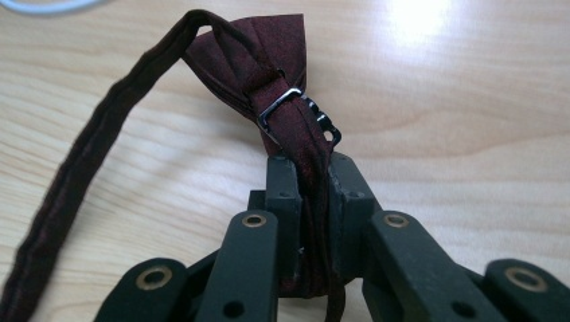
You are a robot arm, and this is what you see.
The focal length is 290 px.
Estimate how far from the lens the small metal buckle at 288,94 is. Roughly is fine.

approx. 4 inches

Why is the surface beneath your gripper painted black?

It isn't black; the surface is a light wood-grain colour.

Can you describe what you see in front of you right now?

My dark gripper jaws are closed around a dark red bow tie with metal fittings on its strap. The strap loops out to the left over a light wood-grain surface. Part of a pale, curved cord-like object shows at the top left corner, and a bright reflection shines near the top right.

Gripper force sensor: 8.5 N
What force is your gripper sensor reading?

My gripper force sensor reads 8.5 N.

